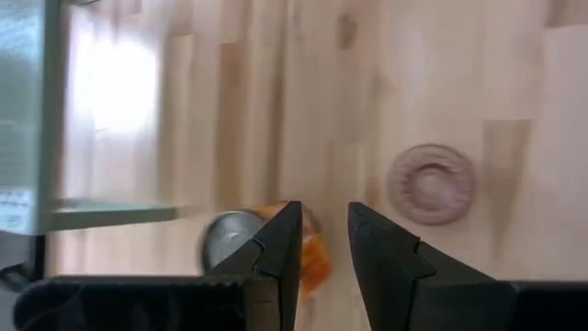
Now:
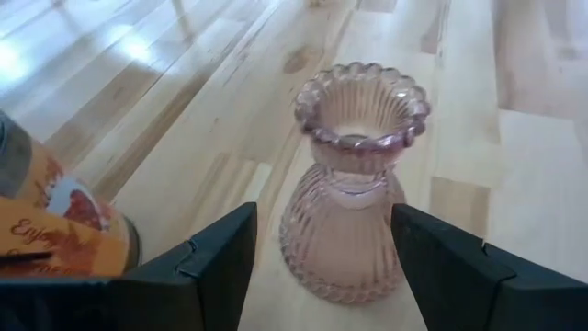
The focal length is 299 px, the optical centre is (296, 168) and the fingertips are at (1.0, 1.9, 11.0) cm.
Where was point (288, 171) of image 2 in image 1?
[378, 146]
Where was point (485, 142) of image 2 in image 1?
[530, 69]
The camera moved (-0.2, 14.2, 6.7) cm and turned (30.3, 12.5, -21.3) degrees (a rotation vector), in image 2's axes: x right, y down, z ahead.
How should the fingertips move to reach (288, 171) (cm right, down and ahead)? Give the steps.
Match in image 1: (378, 146)
Lens distortion: small
With the camera's turn undone = (378, 146) rotated by (-30.3, -12.5, 21.3) degrees = (288, 332)
Parallax in y = 332 - 171 = 161 px
Pixels from centre = 332 - 168 = 164 px
Depth = (focal length · move down - pixels from centre · move ahead) / parallax = (299 · 14.2 - 164 · 6.7) / 161 = (4245.8 - 1098.8) / 161 = 3147 / 161 = 19.5 cm
Right of the camera = (x - centre x) · depth / focal length = (288 - 296) · 19.5 / 299 = -0.5 cm
Down from the camera = (y - centre y) · depth / focal length = (171 - 168) · 19.5 / 299 = 0.2 cm
From the fingertips = (right, down, depth) - fingertips = (-0.5, 0.2, 19.5) - (1.0, 1.9, 11.0) = (-1.5, -1.7, 8.5) cm
Would closing now pinch that exact spot? no
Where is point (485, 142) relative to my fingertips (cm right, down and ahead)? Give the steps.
Match in image 1: (530, 69)
Lens distortion: small
With the camera's turn undone = (530, 69) rotated by (-30.3, -12.5, 21.3) degrees = (435, 303)
Parallax in y = 303 - 142 = 161 px
Pixels from centre = 303 - 168 = 135 px
Depth = (focal length · move down - pixels from centre · move ahead) / parallax = (299 · 14.2 - 135 · 6.7) / 161 = (4245.8 - 904.5) / 161 = 3341.3 / 161 = 20.8 cm
Right of the camera ≈ 13.3 cm
Down from the camera ≈ -1.8 cm
From the fingertips = (right, down, depth) - fingertips = (13.3, -1.8, 20.8) - (1.0, 1.9, 11.0) = (12.3, -3.7, 9.8) cm
Would closing now pinch that exact spot? no
